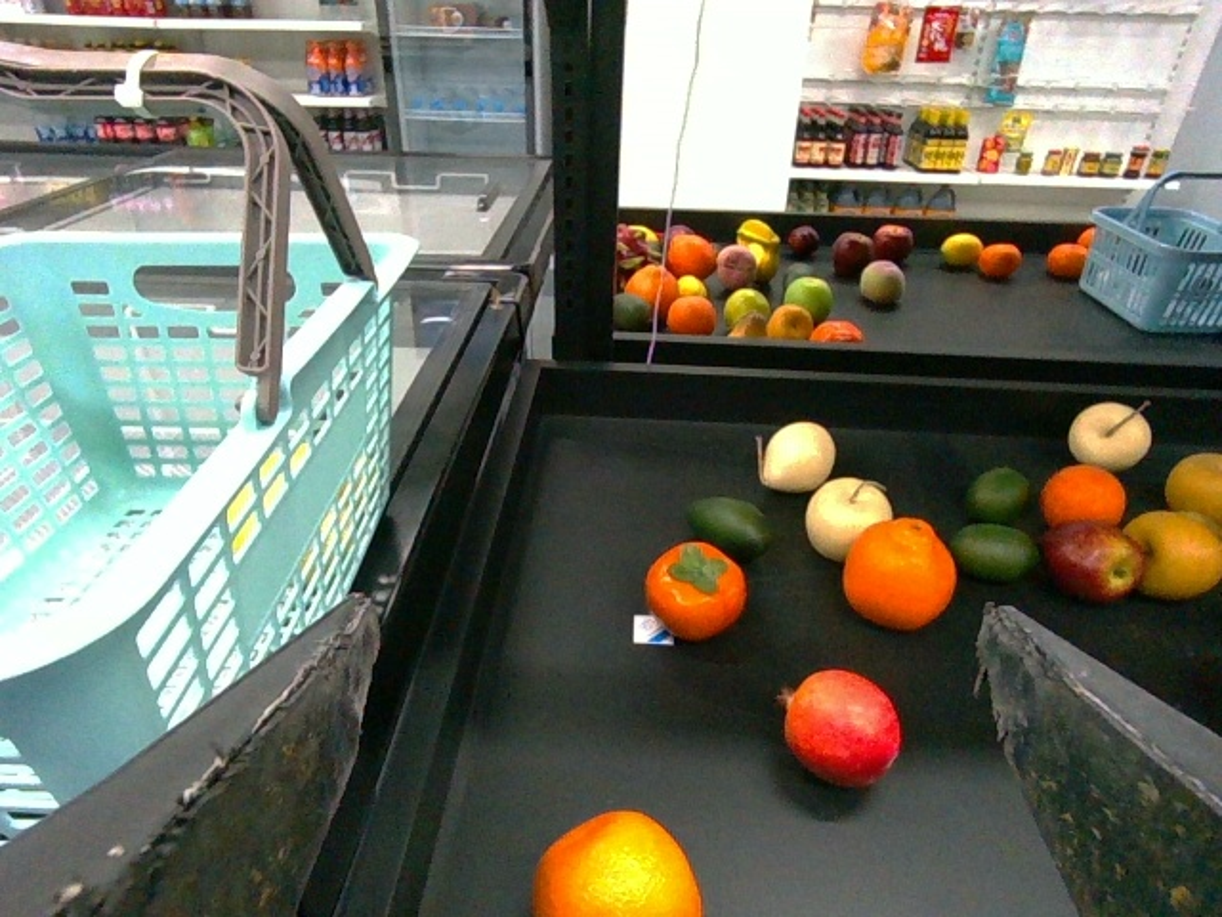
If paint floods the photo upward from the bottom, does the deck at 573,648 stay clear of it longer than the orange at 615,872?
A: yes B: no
A: yes
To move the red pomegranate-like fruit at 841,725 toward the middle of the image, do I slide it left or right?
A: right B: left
B: left
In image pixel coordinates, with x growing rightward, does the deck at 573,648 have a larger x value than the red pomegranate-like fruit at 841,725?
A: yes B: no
B: no
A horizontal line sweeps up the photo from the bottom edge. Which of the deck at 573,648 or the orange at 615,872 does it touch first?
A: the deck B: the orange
B: the orange
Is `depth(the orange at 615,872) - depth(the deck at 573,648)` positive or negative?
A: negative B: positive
A: negative
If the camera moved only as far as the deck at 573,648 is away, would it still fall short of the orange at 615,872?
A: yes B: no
B: no
